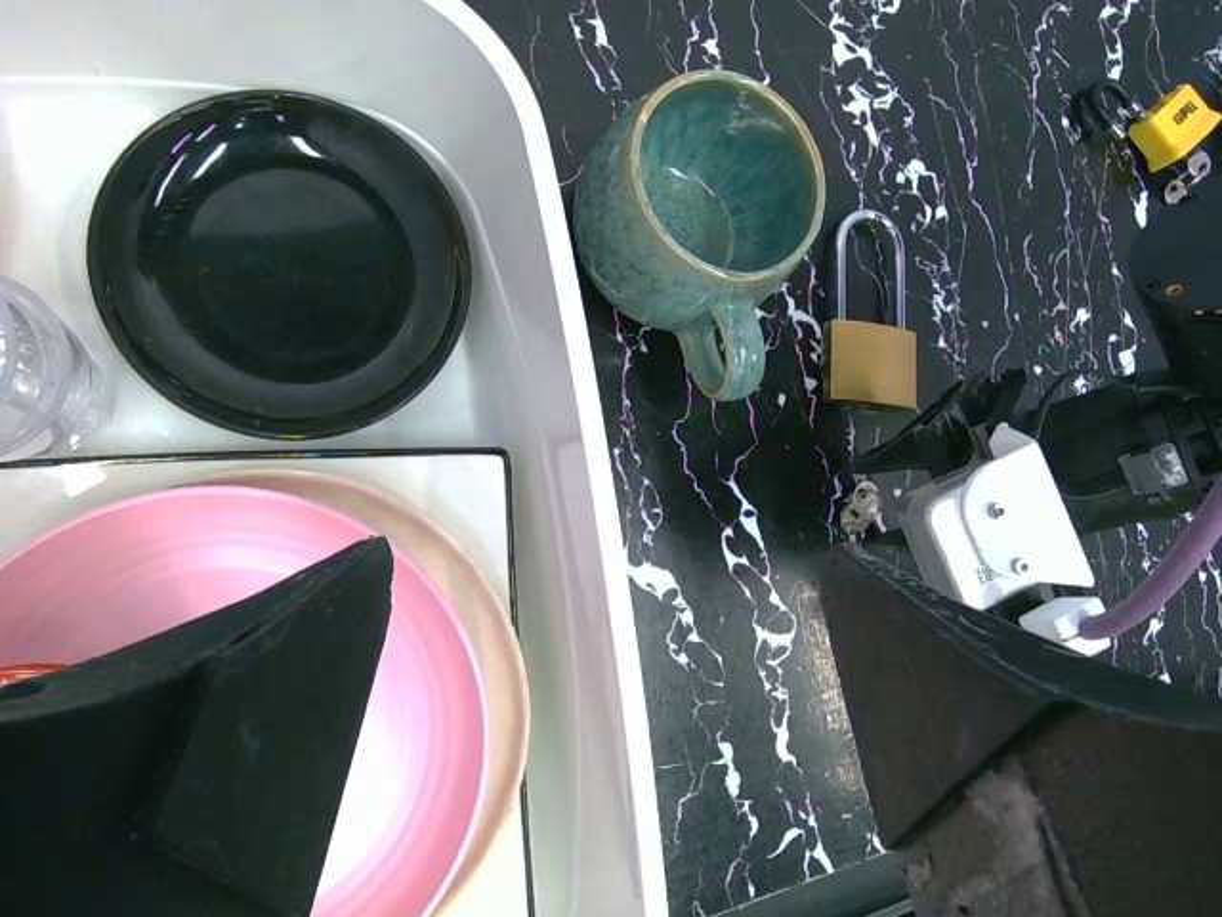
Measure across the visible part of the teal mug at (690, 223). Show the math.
Actual size ≈ 11.3 cm
Edge pixels: (652, 326), (746, 77)
Apparent size = sqrt((746 - 652)^2 + (326 - 77)^2) = 266 px
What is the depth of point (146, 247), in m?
0.29
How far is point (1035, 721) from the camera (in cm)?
7.5
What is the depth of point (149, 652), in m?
0.09
